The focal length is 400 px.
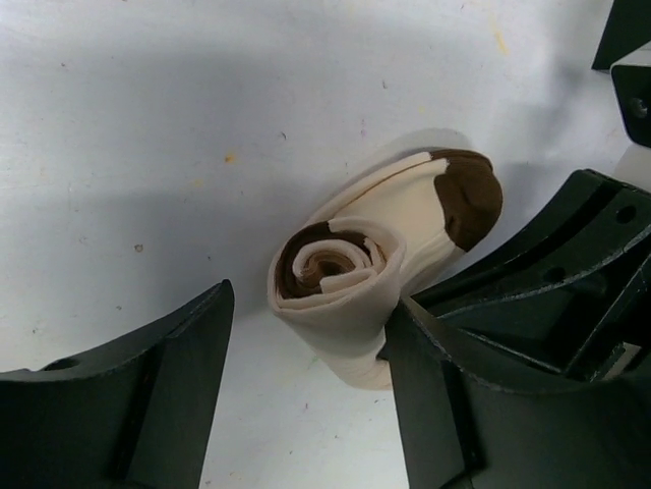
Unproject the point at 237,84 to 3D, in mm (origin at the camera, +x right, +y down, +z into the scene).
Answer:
(-29, -55, 133)

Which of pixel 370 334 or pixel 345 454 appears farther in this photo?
pixel 345 454

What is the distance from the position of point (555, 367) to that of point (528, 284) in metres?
0.037

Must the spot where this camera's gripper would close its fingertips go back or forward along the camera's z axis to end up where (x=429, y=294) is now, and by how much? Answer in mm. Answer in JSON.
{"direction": "forward", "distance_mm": 34}

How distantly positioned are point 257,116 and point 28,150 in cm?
6.9

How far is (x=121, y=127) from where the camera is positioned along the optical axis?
120mm

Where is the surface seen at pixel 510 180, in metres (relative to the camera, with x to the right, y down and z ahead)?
(0.107, -0.038, 0.229)

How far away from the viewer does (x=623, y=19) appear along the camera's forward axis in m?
0.218

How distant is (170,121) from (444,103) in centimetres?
12.1

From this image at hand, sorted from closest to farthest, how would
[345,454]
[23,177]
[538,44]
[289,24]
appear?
[23,177], [289,24], [538,44], [345,454]

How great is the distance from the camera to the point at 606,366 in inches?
6.03

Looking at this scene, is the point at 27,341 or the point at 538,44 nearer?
the point at 27,341

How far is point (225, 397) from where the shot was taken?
0.178m

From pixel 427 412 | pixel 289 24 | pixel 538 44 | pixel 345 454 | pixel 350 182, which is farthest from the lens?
pixel 345 454

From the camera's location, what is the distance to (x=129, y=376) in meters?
0.071

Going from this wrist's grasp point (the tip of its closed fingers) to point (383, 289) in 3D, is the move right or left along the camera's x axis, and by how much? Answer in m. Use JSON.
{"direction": "right", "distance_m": 0.025}

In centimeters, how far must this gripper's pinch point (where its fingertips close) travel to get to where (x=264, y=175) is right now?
4.7

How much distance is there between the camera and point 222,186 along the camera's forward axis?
0.469 ft

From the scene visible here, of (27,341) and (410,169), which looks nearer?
(27,341)

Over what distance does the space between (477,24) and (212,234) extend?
148 mm

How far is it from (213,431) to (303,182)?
0.120 m

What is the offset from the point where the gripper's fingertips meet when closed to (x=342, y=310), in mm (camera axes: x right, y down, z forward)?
(12, 3, -20)

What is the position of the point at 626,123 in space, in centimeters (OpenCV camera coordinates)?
(13.6, -5.5, 17.7)

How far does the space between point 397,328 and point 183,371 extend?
0.065 m

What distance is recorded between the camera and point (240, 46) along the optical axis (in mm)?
129

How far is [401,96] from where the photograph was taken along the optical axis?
0.169m

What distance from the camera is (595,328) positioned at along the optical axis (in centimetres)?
15.5
